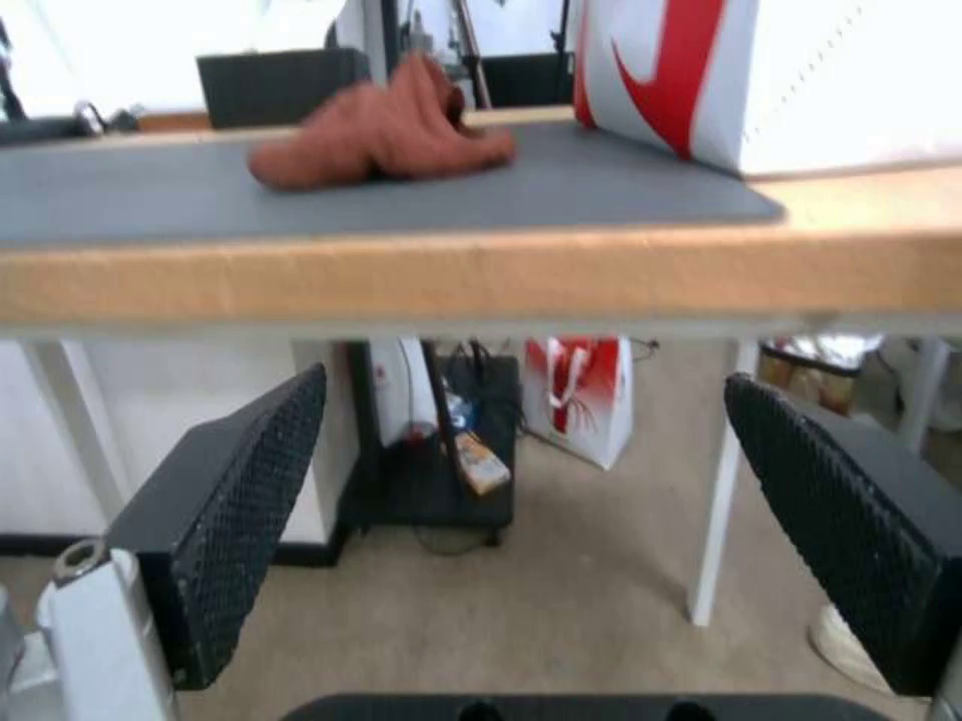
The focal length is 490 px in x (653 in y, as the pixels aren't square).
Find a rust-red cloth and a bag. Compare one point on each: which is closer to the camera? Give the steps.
Rust-red cloth: pixel (402, 128), depth ≈ 27.8 cm
Bag: pixel (576, 394), depth ≈ 142.4 cm
Depths: 27.8 < 142.4
Closer: rust-red cloth
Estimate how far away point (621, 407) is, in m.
1.408
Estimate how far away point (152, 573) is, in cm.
6.8
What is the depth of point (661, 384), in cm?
172.1
